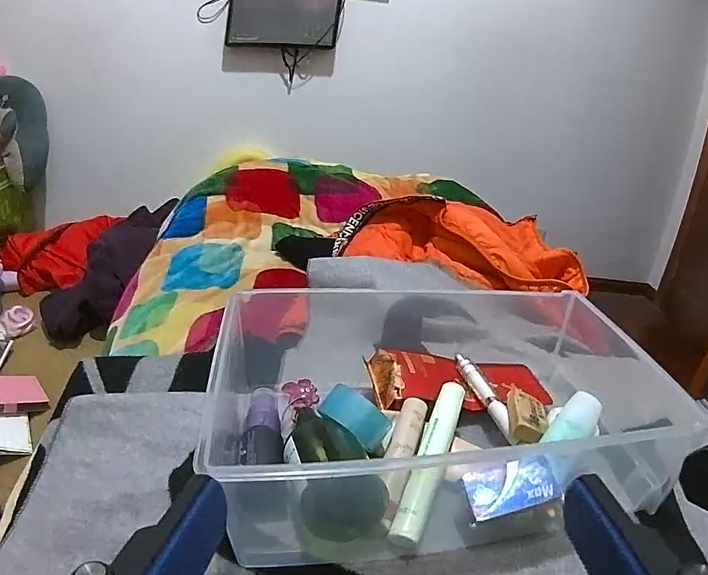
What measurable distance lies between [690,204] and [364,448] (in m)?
2.506

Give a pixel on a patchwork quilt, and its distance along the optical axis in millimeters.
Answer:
(249, 226), 812 millimeters

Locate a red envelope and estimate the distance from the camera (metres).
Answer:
[497,379], 0.313 metres

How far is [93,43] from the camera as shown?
1.368 m

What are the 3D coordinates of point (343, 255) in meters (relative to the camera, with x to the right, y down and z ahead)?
(-0.015, -0.046, 0.644)

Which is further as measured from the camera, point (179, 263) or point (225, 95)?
point (225, 95)

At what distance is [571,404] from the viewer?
24.1 cm

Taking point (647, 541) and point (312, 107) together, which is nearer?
point (647, 541)

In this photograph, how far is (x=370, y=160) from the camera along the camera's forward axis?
1.791 metres

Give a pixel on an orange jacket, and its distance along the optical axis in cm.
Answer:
(470,234), 59.6 cm

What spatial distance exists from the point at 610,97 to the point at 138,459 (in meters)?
2.224

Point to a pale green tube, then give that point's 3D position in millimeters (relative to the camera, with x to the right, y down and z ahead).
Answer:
(432, 477), at (30, 72, 161)

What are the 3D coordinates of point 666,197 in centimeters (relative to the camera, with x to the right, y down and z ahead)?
(166.3, -55.8, 201.2)

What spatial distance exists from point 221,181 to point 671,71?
2170 millimetres

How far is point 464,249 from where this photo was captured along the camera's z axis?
59.6cm

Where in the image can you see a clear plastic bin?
[611, 336]

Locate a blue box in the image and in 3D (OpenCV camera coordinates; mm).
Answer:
(514, 489), at (69, 86, 173)

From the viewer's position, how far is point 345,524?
0.168 meters

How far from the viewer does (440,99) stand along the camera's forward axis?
1.698 meters

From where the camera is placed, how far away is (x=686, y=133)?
1.839 meters

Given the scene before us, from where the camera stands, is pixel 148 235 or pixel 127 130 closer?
pixel 148 235

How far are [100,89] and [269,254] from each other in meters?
1.340

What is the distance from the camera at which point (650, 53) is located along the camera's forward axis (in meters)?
1.627
